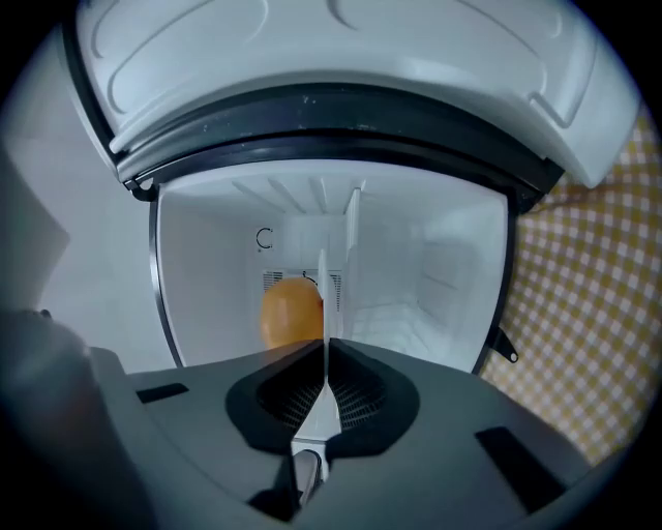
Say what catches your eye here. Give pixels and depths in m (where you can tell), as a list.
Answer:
- plate [323,270]
- food [290,312]: 0.131 m

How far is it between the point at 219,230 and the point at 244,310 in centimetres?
19.0

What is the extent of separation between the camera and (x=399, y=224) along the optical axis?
0.314 meters

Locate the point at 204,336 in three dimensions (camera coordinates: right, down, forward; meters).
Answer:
(-0.210, 0.123, 0.204)

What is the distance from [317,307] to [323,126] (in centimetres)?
13.4

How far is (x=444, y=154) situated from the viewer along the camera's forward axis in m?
0.084

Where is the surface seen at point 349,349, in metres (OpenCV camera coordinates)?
(0.011, 0.054, 0.090)

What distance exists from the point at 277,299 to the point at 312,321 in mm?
37

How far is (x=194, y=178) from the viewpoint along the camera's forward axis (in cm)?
12.0

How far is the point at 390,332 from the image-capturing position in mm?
356

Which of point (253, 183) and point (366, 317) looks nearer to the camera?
point (253, 183)

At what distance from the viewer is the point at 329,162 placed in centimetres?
11.7

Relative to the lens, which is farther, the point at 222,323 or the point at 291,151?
the point at 222,323

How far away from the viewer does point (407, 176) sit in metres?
0.120

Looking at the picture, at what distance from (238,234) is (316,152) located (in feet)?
0.902

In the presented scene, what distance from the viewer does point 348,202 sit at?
0.212 m

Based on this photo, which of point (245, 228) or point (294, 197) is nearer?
point (294, 197)

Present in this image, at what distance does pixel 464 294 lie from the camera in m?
0.184
